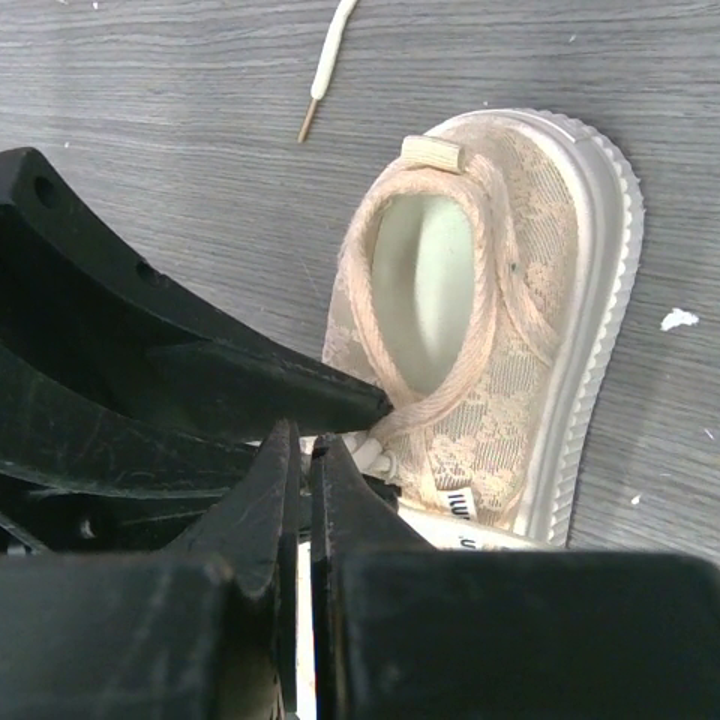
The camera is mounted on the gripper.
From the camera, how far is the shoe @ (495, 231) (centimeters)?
Somewhere near 15.5 centimeters.
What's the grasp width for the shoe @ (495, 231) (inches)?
It measures about 3.6 inches.
